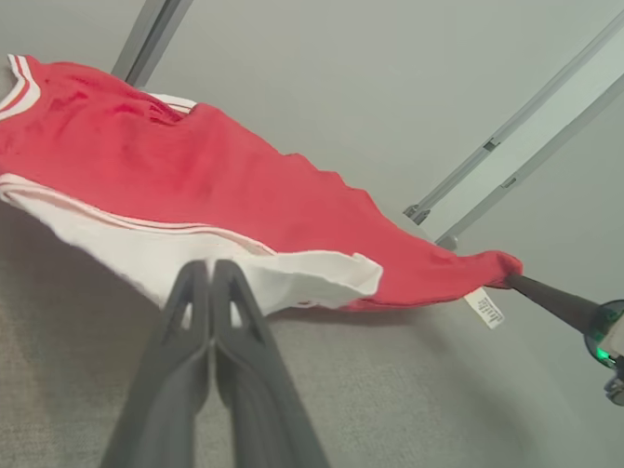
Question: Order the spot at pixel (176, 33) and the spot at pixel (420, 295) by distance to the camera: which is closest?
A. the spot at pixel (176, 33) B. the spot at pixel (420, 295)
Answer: B

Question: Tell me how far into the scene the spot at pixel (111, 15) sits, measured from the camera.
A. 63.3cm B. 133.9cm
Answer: A

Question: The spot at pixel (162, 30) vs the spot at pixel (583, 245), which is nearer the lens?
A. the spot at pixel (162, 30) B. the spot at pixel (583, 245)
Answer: A

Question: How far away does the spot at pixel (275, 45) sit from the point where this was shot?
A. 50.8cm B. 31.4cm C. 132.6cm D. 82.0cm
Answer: D

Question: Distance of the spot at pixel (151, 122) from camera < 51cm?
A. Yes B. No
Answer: A

